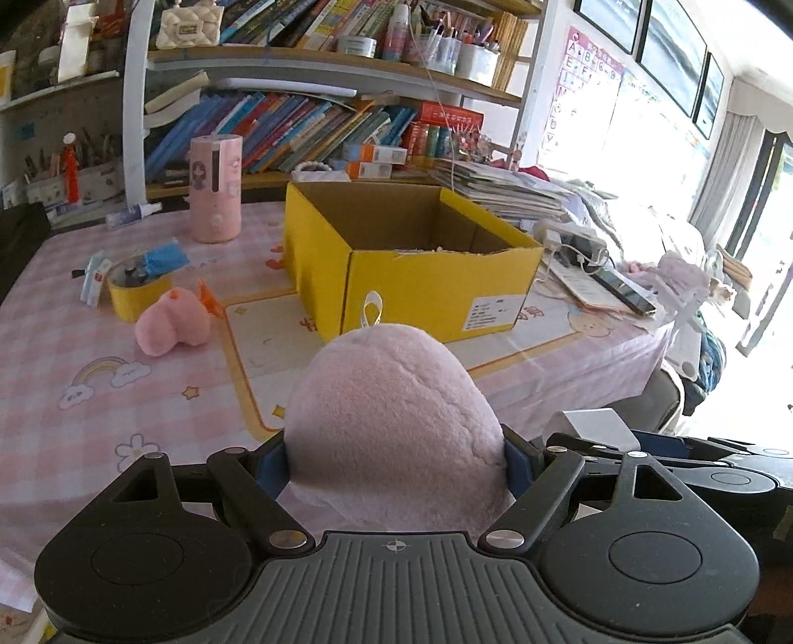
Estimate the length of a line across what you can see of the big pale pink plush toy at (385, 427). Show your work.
Real span ≈ 7.3 cm
Edge pixels: (284, 420), (503, 436)
Span in pixels = √((503 - 284)² + (436 - 420)²) = 220 px
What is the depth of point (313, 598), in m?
0.045
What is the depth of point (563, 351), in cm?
44.4
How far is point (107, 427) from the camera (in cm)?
23.1
